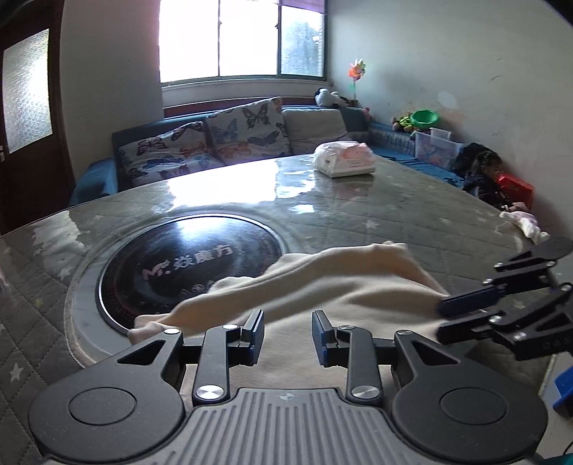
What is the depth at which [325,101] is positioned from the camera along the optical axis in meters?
2.201

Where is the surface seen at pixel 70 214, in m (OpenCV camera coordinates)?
(-0.458, -0.080, 0.418)

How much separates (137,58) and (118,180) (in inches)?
36.01

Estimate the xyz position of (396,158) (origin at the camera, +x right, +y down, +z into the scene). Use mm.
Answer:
(870, -747, 1918)

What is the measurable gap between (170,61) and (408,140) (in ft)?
7.712

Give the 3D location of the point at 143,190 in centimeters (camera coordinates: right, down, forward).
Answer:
(-30.6, -13.0, 49.5)

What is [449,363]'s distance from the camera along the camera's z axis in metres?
0.070

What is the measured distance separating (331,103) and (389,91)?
2.117 feet

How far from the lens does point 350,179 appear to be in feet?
1.742

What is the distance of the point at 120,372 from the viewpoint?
2.37 inches

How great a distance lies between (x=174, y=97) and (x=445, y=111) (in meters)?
2.424

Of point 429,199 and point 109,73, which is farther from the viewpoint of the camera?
point 109,73

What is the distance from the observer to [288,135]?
6.468ft

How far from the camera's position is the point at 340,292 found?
231 mm

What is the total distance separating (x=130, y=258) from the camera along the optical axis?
303 millimetres

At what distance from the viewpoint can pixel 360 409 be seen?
0.169 ft

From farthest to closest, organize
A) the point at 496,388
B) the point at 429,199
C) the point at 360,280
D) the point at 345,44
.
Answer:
1. the point at 345,44
2. the point at 429,199
3. the point at 360,280
4. the point at 496,388

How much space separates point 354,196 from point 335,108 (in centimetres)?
221.3

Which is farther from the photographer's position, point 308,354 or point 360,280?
point 360,280

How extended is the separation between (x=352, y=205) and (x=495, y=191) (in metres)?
1.506

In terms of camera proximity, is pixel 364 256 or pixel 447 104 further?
pixel 447 104

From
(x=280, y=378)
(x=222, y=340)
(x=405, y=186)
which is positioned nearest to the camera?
(x=222, y=340)

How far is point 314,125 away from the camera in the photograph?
6.566 feet
